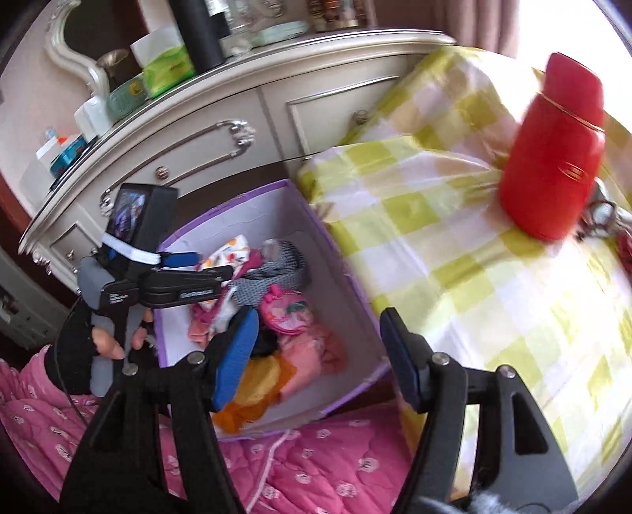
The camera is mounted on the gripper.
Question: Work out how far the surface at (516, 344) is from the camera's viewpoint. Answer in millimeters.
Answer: 160 mm

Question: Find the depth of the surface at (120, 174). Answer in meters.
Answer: 0.337 m

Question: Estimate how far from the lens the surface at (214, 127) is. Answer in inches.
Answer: 13.5 in

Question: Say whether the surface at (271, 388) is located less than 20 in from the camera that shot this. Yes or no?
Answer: yes

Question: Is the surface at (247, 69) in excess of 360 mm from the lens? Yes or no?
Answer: no

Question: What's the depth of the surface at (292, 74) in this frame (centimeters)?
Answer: 28.2 cm

